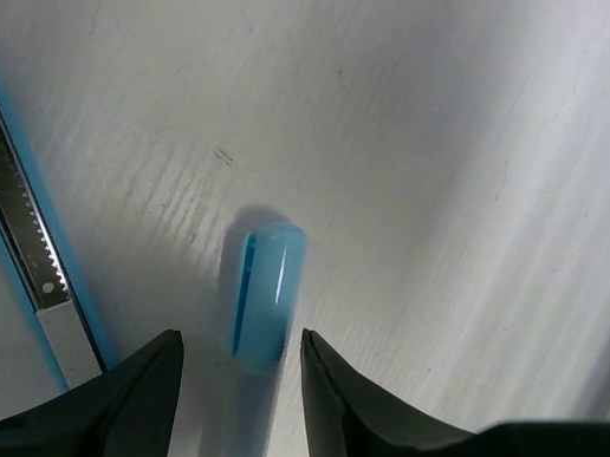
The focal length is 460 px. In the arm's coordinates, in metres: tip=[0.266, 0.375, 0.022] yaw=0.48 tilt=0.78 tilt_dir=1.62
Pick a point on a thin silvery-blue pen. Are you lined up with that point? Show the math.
Thin silvery-blue pen: pixel (268, 295)
Where the gripper would land if it went straight down: (234, 337)
Gap right in the picture ≈ 0.007 m
Gap up in the picture ≈ 0.017 m
Picture right, in the arm's axes = (cos(yaw), sin(yaw)) = (cos(0.48), sin(0.48)) = (0.887, 0.462)
Picture up, in the arm's axes = (-sin(yaw), cos(yaw)) = (-0.462, 0.887)
Move = gap right × picture right + gap up × picture up = 0.007 × (0.887, 0.462) + 0.017 × (-0.462, 0.887) = (-0.002, 0.018) m
New position = tip + move = (0.266, 0.375) + (-0.002, 0.018) = (0.264, 0.393) m
Length of the move = √((-0.002)² + 0.018²) = 0.018 m
Lined up (within 0.02 m)? 0.018 < 0.02, so yes
